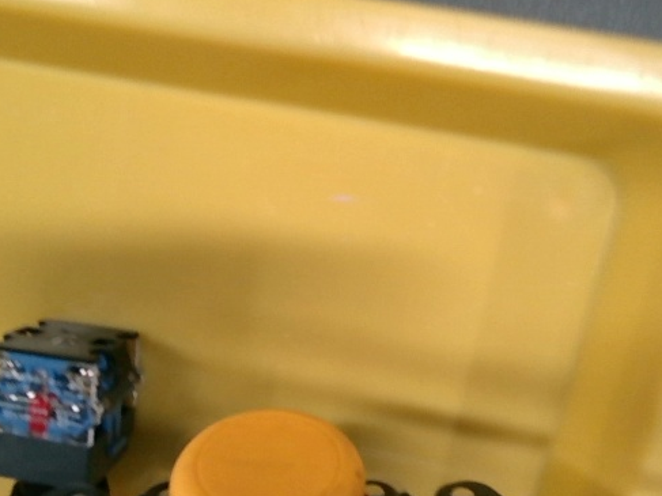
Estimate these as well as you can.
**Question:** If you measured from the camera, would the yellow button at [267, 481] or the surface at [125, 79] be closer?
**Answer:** the yellow button at [267, 481]

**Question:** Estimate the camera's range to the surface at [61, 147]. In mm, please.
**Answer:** 158 millimetres

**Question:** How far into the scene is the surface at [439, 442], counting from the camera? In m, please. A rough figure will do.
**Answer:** 0.17 metres

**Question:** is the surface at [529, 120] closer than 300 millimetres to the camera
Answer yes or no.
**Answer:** yes

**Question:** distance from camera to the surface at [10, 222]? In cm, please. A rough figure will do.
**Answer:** 16 centimetres

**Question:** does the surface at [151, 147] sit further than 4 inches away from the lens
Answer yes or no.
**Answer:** yes

